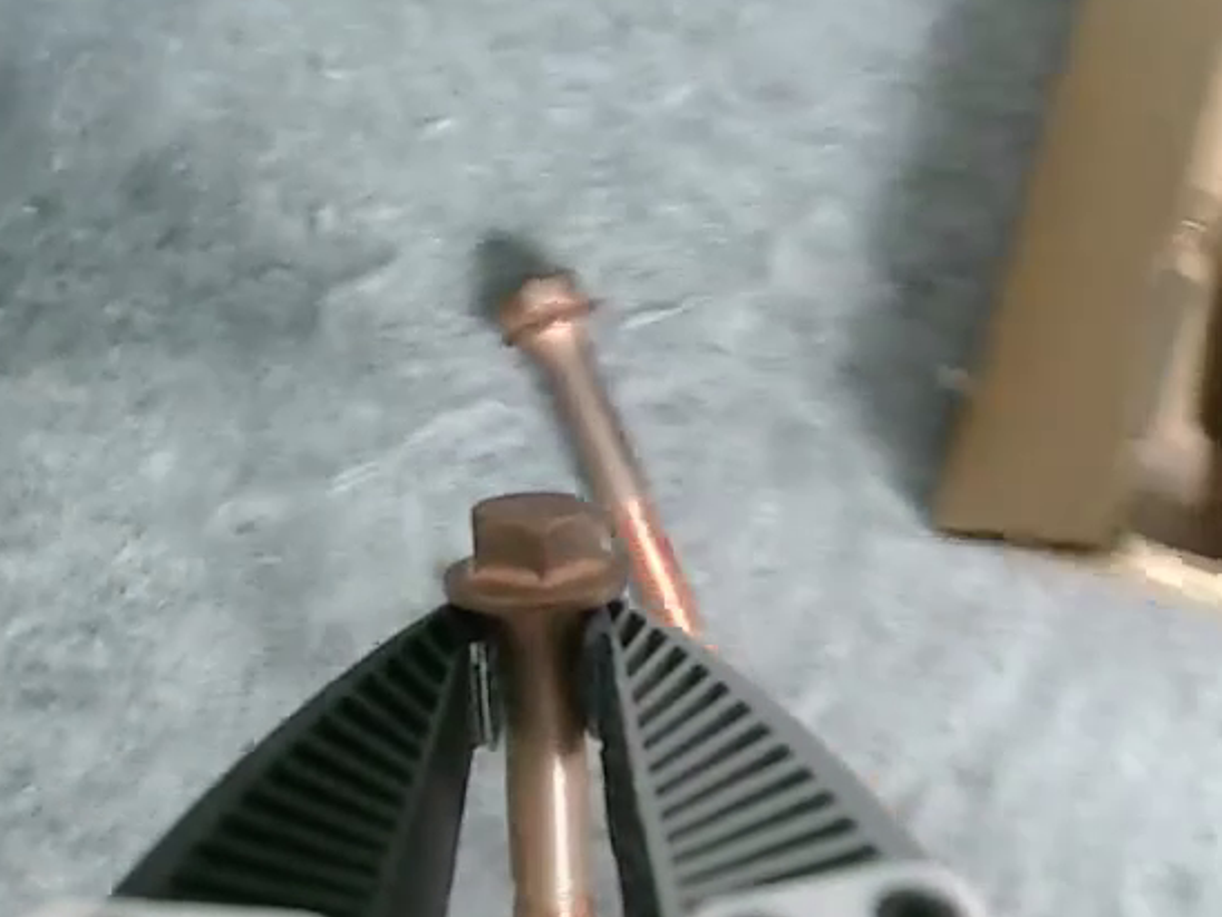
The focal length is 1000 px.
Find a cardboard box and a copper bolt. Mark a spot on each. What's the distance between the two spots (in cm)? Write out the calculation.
Cardboard box: at (1082, 449), depth ≈ 17.4 cm
Copper bolt: at (542, 320), depth ≈ 18.2 cm
Gap in the image plane ≈ 9.6 cm
Depth gap = 18.2 - 17.4 = 0.8 cm
Distance = √(gap in the image plane² + depth gap²) = √(9.6² + 0.8²) = 9.6 cm
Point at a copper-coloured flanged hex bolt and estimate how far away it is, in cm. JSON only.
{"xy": [547, 565], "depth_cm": 11.7}
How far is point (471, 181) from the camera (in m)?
0.191
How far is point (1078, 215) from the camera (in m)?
0.196
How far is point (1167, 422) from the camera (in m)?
0.217
